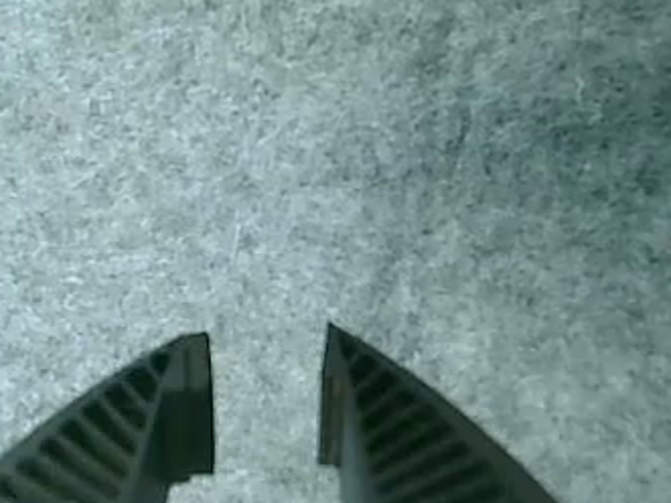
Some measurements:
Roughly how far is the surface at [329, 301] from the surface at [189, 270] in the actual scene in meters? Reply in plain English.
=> Straight-line distance, the surface at [329, 301] to the surface at [189, 270]: 0.029 metres.
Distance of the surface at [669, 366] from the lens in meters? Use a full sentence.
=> The distance from the camera to the surface at [669, 366] is 0.173 metres.
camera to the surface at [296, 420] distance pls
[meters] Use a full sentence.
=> Measured from the camera, the surface at [296, 420] is 0.187 metres away.
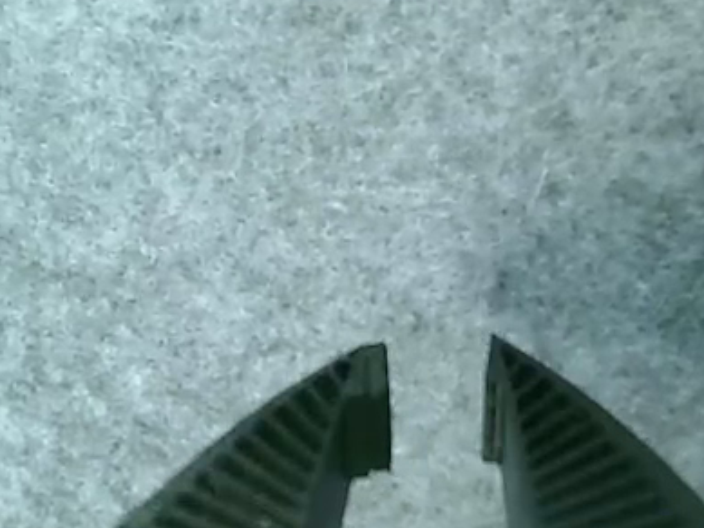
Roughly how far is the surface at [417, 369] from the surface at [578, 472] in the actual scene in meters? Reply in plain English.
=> Straight-line distance, the surface at [417, 369] to the surface at [578, 472]: 0.053 metres.
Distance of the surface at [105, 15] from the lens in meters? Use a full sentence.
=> The distance from the camera to the surface at [105, 15] is 0.159 metres.
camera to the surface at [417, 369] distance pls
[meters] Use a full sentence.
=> Measured from the camera, the surface at [417, 369] is 0.149 metres away.
